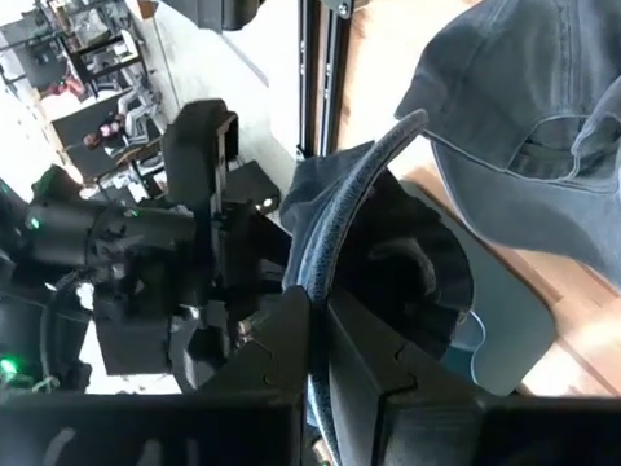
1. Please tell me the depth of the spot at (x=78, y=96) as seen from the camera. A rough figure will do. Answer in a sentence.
From the viewpoint of this photo, the spot at (x=78, y=96) is 12 ft away.
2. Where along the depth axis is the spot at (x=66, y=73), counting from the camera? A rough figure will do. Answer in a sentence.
The spot at (x=66, y=73) is at a depth of 12 ft.
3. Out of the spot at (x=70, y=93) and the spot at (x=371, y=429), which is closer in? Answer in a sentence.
In the comparison between the spot at (x=70, y=93) and the spot at (x=371, y=429), the closer to the camera is the spot at (x=371, y=429).
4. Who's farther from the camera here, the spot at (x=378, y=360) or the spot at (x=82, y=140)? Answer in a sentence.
Between the spot at (x=378, y=360) and the spot at (x=82, y=140), the object deeper in the scene is the spot at (x=82, y=140).
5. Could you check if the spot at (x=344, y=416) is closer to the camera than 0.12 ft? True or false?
false
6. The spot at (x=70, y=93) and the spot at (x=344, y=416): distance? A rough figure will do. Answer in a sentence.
In the real scene, the spot at (x=70, y=93) and the spot at (x=344, y=416) are separated by 14 ft, point to point.
